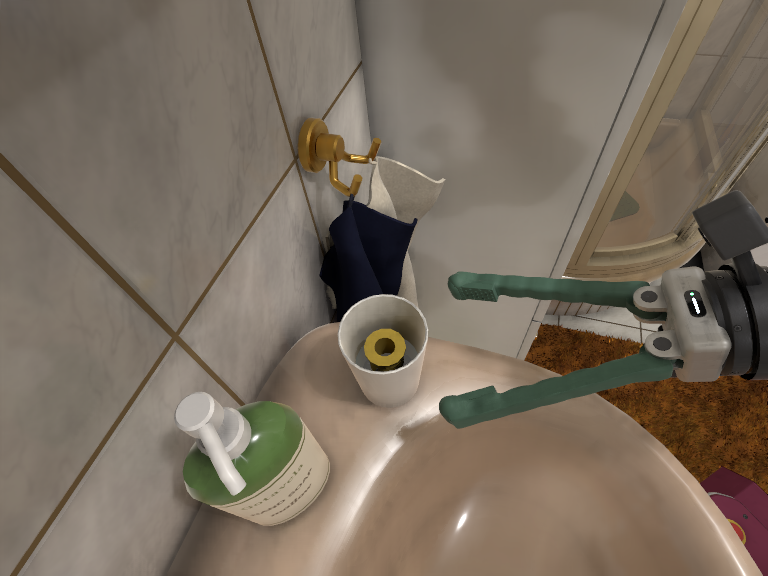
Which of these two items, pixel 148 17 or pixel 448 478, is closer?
pixel 148 17

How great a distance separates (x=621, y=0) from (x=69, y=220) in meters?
0.472

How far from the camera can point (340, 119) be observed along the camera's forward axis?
467 mm

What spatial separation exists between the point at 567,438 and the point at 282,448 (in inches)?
10.88

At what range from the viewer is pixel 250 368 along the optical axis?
15.10 inches

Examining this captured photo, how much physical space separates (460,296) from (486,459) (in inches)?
7.17

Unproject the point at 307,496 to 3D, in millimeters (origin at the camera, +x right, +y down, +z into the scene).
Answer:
(-59, 162, 315)

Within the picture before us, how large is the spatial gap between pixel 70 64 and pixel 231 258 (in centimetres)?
16.2

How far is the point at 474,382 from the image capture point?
391 millimetres

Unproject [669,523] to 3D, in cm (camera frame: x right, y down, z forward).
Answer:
(23.2, 19.1, 33.0)

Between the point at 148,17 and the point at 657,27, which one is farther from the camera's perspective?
the point at 657,27

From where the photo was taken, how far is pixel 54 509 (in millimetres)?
217

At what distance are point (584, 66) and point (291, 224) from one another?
0.347 m

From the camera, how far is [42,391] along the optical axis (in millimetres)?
198

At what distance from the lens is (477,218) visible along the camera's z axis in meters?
0.636

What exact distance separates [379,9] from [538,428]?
46.5 cm

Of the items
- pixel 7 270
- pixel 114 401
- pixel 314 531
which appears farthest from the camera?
pixel 314 531

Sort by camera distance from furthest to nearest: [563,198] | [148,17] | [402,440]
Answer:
[563,198] → [402,440] → [148,17]

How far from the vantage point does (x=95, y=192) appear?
20.3cm

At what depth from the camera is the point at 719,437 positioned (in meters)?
1.127

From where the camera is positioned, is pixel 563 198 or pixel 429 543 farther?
pixel 563 198

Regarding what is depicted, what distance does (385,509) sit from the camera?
1.162ft

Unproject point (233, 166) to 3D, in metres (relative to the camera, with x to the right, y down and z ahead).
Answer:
(-0.112, -0.090, 0.302)
